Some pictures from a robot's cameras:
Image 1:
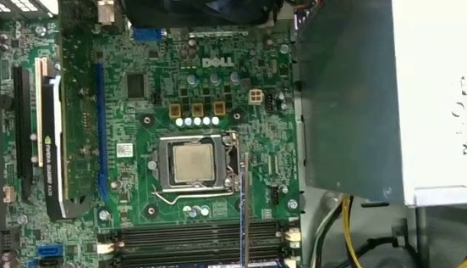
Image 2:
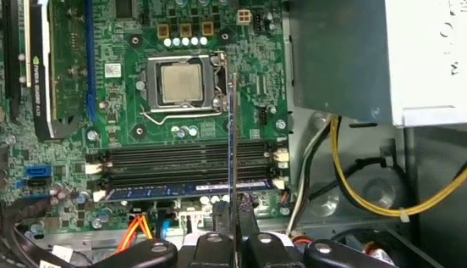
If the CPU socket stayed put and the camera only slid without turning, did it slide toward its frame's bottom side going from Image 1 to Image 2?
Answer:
yes
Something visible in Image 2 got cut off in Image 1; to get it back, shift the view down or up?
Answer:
down
